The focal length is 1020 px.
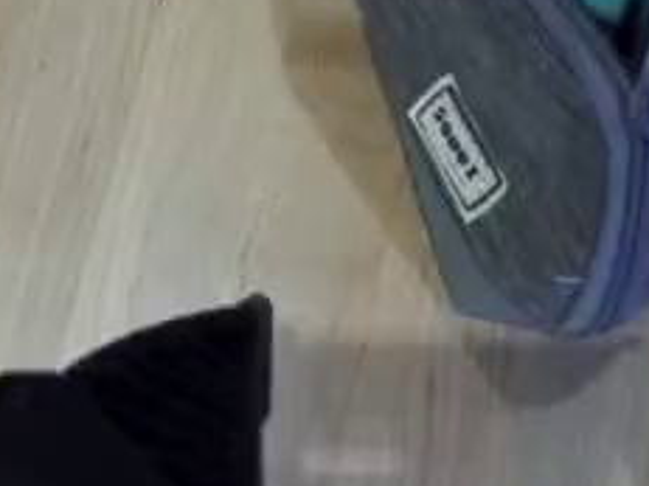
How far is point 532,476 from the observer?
304 mm

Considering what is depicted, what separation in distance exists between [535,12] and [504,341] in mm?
108

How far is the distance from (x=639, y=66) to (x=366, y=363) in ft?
0.405

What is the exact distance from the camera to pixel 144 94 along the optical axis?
338 millimetres

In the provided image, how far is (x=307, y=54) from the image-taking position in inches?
13.28

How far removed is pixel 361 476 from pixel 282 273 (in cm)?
6.7

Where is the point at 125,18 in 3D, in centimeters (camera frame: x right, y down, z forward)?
(-6.7, -7.6, 34.4)

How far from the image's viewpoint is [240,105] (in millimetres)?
335

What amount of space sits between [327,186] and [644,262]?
10.8cm

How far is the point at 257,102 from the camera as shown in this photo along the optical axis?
33.5cm

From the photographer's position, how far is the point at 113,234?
32.8 cm

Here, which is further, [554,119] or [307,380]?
[307,380]

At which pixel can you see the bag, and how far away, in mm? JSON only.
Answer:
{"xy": [509, 94], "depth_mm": 261}

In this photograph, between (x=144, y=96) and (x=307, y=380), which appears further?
(x=144, y=96)

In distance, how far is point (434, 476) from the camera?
305mm

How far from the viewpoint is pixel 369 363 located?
314 mm

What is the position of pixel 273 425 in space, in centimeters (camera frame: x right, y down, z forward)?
(-1.5, 5.6, 30.9)
